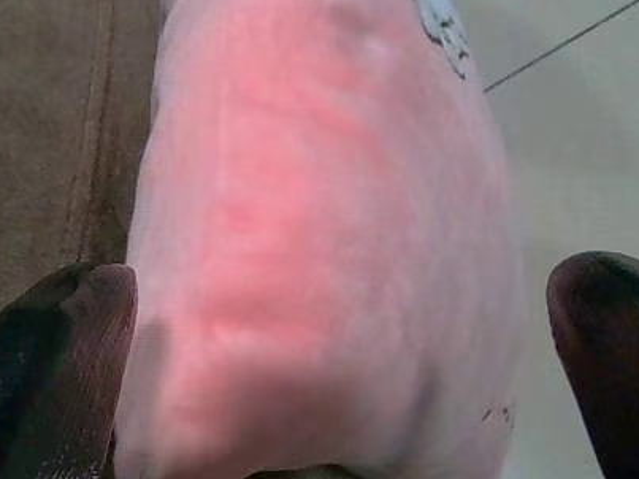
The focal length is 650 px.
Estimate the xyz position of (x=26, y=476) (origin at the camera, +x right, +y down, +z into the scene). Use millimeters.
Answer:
(-29, 24, 64)

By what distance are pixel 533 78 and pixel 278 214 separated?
505 mm

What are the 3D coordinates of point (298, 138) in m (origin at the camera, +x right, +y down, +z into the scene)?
(-0.005, -0.023, 0.145)

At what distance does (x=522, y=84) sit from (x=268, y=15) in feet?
1.438

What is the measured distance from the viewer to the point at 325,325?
0.124 m

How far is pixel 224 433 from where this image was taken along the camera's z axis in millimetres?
116

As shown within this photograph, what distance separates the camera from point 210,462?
11.6cm

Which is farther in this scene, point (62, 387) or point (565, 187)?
point (565, 187)

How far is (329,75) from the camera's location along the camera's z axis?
6.11 inches

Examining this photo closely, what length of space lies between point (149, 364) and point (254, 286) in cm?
2.4

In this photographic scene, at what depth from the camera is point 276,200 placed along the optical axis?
0.133 m

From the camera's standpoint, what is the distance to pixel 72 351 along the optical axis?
0.248ft

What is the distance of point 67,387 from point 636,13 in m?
0.646

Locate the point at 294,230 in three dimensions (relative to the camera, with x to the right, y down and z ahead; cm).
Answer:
(-0.5, -0.2, 12.9)

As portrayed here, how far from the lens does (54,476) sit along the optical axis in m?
0.069

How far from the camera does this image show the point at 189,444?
0.370 feet

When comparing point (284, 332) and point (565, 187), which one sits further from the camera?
point (565, 187)

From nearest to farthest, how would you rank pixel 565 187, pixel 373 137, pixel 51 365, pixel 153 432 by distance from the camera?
pixel 51 365, pixel 153 432, pixel 373 137, pixel 565 187

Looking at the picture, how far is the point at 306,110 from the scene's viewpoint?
0.150 metres

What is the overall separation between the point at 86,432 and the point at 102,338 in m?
0.014

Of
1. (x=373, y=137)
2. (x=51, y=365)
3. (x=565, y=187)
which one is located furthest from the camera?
(x=565, y=187)

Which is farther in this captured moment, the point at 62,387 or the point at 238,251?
the point at 238,251

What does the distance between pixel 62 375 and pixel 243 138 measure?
0.083 metres
